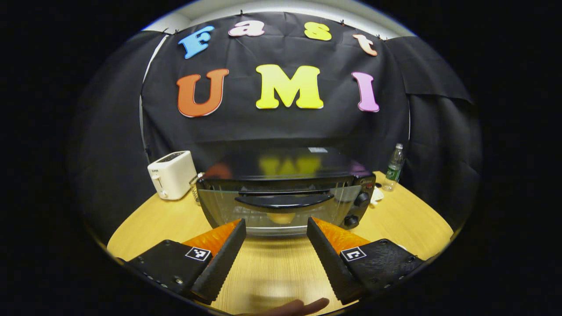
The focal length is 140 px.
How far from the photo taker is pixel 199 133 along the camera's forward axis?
0.59 metres

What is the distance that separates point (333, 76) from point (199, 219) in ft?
2.88

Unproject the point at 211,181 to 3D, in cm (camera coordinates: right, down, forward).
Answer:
(-10.7, 3.6, 20.1)

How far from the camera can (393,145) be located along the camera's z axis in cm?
62.8

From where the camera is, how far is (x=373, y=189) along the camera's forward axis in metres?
0.20

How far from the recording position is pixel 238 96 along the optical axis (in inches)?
22.14

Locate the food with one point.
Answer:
[281,218]

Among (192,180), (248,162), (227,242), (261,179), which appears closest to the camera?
(227,242)

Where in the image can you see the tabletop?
[272,267]

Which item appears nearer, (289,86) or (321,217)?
(321,217)

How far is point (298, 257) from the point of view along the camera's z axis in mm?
214

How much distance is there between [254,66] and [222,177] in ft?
2.11

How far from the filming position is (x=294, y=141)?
632 mm

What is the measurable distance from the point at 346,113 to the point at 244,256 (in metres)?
0.75

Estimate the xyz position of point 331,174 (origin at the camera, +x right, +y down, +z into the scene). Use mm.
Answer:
(81, 24, 205)

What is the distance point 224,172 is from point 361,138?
69.8 centimetres

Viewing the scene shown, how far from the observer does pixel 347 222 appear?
0.23 m

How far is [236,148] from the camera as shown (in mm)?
624

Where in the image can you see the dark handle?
(284, 201)

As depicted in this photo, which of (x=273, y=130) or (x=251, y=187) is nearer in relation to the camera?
(x=251, y=187)
